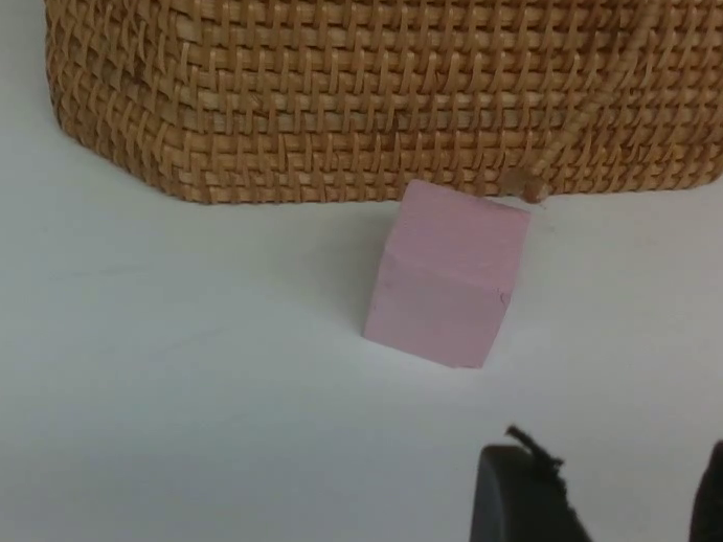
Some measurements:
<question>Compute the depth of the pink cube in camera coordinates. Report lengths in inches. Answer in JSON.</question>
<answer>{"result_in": 9.9}</answer>
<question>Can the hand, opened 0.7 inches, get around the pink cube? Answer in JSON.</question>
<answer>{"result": false}</answer>
